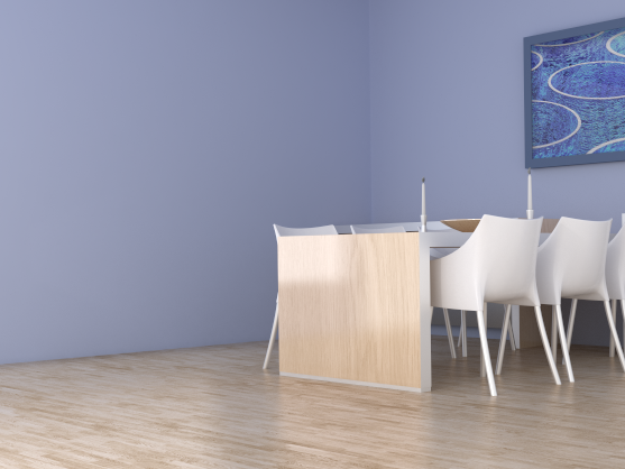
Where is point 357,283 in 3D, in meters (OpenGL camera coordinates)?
(0.21, -0.23, -4.72)

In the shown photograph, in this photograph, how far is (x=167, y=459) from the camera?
3.09m

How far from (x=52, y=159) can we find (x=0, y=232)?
0.55 meters

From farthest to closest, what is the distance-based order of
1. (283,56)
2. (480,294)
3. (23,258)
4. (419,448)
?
(283,56), (23,258), (480,294), (419,448)

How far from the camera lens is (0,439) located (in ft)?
11.5

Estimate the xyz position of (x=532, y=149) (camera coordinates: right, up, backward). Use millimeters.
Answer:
(1502, 579, -6716)

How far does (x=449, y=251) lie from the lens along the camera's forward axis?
643 centimetres

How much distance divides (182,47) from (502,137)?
2301mm

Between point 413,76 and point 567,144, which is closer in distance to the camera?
point 567,144

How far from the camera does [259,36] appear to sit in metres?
7.30

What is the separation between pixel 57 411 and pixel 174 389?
69 cm

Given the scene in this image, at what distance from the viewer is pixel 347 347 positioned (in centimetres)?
478

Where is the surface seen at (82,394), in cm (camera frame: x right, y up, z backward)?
(-104, -73, -461)

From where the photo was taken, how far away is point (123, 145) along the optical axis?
6559mm

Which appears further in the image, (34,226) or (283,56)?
(283,56)

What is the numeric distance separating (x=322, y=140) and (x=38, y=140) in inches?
90.3

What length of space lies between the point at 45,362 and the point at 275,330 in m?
1.51

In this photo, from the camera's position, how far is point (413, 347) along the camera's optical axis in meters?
4.44

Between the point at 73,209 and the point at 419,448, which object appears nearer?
the point at 419,448

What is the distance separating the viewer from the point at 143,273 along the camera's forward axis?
663 centimetres

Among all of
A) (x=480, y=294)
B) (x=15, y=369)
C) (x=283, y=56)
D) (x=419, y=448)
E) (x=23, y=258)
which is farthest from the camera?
(x=283, y=56)

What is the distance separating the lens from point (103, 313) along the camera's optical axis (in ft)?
21.1

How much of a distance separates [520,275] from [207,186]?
120 inches
